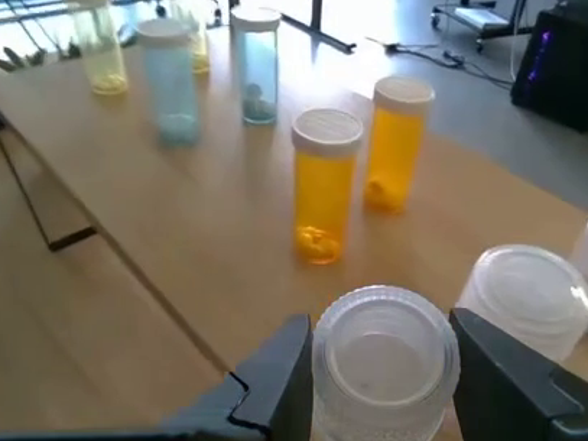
If the picture loses rows of pixels from its top, does the pale blue bottle at pixel <165, 38> outlast the yellow-orange bottle at pixel <325, 127>? no
In the camera's image, would moving the white cap at pixel <403, 96> straight to the right head it toward the pale blue bottle at pixel <165, 38>? no
Which side of the pale blue bottle at pixel <165, 38>, right or left from the camera's view, is farther from the yellow-orange bottle at pixel <325, 127> for a hand to reach in? left
To centre the white cap at pixel <403, 96>, which direction would be counterproductive to pan, right or left? left
